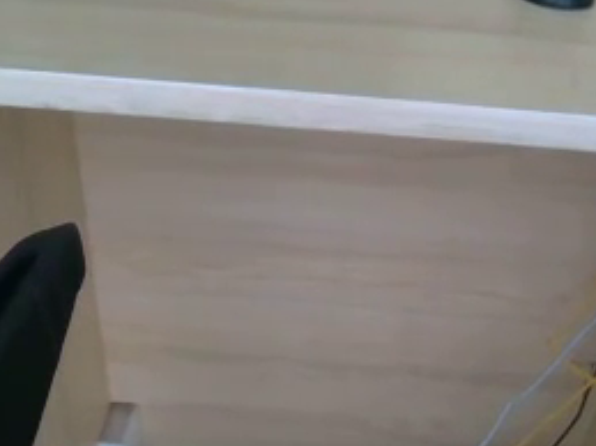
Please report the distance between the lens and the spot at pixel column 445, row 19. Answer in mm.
473 millimeters
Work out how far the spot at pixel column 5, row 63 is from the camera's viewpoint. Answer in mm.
369 millimeters
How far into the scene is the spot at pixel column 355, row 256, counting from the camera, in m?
1.008 meters
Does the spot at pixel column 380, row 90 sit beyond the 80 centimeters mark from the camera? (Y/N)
N
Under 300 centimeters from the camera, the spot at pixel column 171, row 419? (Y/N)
Y
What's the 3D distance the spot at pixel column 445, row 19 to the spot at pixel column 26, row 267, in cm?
40.2 centimeters
